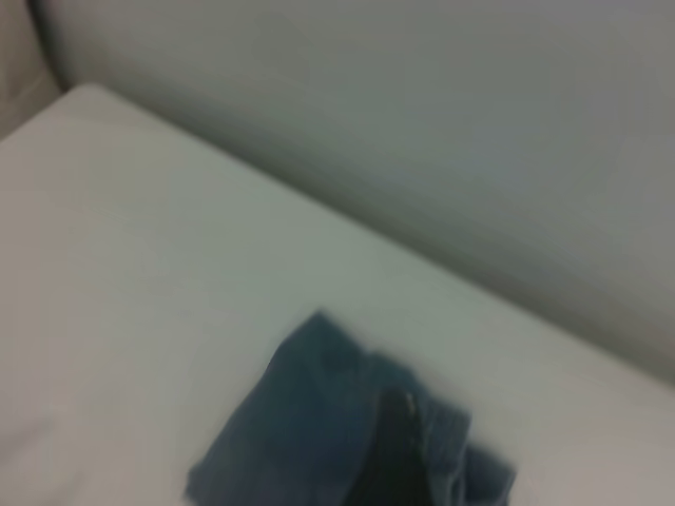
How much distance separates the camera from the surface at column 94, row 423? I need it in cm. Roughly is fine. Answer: 70 centimetres from the camera.
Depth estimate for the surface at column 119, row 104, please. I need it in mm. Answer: Looks like 981 millimetres.
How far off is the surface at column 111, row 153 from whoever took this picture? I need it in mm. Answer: Around 919 millimetres.
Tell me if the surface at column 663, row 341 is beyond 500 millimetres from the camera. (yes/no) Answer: Yes
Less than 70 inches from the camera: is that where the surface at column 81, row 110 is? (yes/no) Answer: Yes
